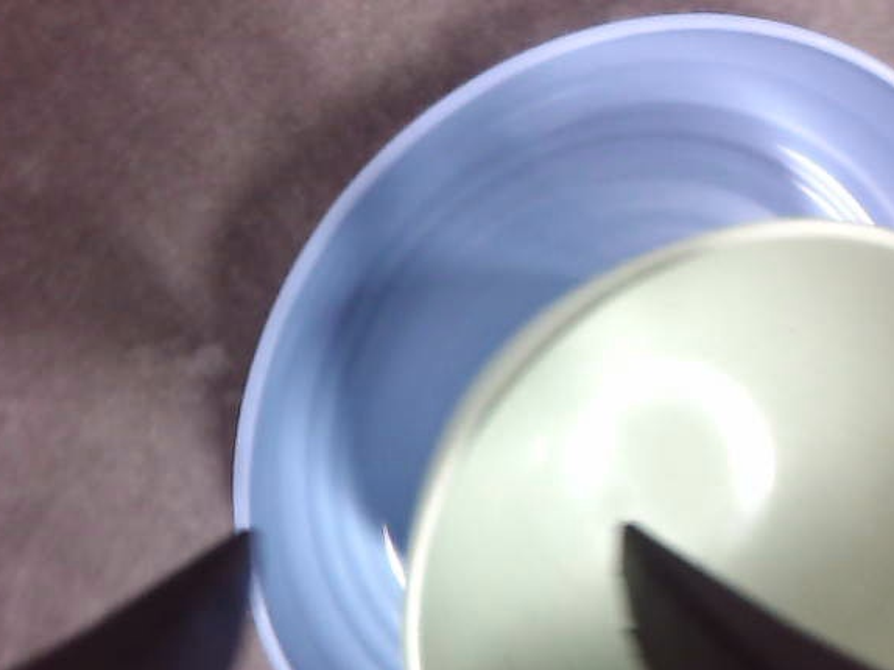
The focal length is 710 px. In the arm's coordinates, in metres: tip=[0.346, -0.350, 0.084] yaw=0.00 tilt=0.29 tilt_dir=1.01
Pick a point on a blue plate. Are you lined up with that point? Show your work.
Blue plate: at (623, 139)
Going straight down, the gripper lands at: (412, 473)
Gap right in the picture ≈ 0.048 m
Gap up in the picture ≈ 0.078 m
Picture right, in the arm's axes = (cos(yaw), sin(yaw)) = (cos(0.00), sin(0.00)) = (1.000, 0.000)
Picture up, in the arm's axes = (-sin(yaw), cos(yaw)) = (0.000, 1.000)
Move = gap right × picture right + gap up × picture up = 0.048 × (1.000, 0.000) + 0.078 × (0.000, 1.000) = (0.048, 0.078) m
New position = tip + move = (0.346, -0.350) + (0.048, 0.078) = (0.394, -0.272) m
Length of the move = √(0.048² + 0.078²) = 0.092 m
Lined up (within 0.02 m)? 0.092 ≥ 0.02, so no
